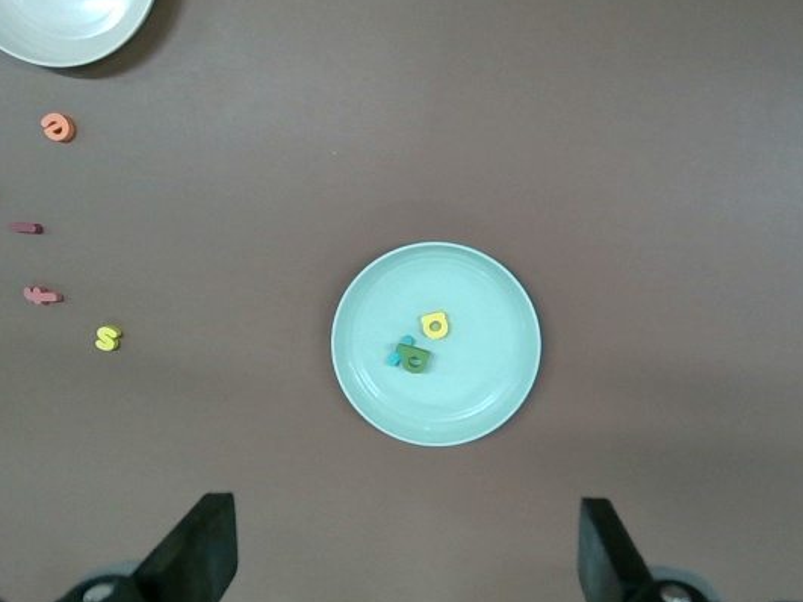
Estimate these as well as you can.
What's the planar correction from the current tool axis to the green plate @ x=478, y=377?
right: 4.2 centimeters, down: 6.7 centimeters
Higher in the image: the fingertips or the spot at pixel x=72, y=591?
the fingertips
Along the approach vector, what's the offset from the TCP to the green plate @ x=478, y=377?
40.9 centimeters
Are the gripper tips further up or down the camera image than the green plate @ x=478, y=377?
down
